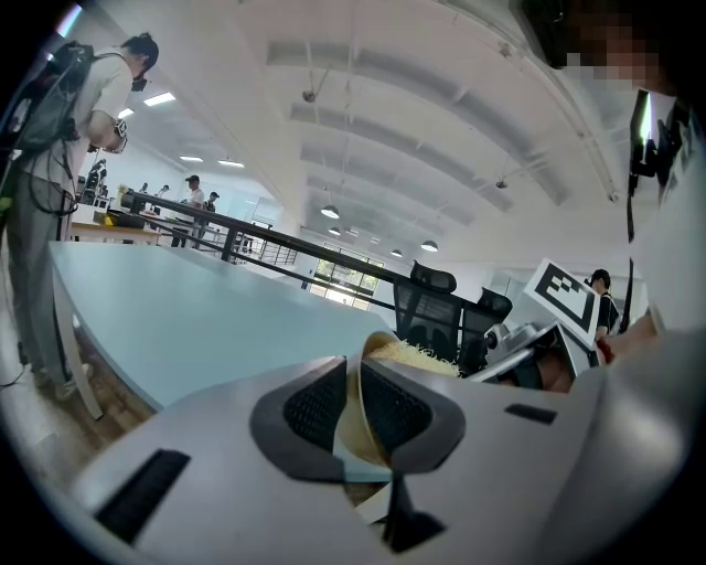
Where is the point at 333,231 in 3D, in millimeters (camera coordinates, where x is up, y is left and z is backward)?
(1987, 778, -6765)

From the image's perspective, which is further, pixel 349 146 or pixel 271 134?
pixel 349 146

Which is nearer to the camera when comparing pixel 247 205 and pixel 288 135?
pixel 288 135

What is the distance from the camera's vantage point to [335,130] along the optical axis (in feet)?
9.46

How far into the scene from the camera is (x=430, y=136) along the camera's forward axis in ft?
7.97

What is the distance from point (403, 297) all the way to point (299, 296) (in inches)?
21.49

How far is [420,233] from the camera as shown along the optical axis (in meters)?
6.05

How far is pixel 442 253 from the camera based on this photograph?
238.44 inches

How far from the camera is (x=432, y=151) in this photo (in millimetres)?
2790

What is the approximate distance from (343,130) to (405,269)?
5.72 metres

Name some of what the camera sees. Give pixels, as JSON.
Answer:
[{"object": "scrubber", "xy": [425, 356]}, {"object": "bowl", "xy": [355, 425]}]

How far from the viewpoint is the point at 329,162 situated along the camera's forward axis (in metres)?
3.98

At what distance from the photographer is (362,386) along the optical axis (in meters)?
0.10

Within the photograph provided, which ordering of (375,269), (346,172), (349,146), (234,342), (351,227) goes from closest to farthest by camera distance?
1. (234,342)
2. (375,269)
3. (349,146)
4. (346,172)
5. (351,227)

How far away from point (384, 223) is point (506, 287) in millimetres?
4786

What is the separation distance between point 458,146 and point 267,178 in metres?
4.25

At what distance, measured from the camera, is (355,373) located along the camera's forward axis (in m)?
0.10

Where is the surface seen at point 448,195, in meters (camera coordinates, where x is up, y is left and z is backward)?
(2.234, -2.578, -3.856)
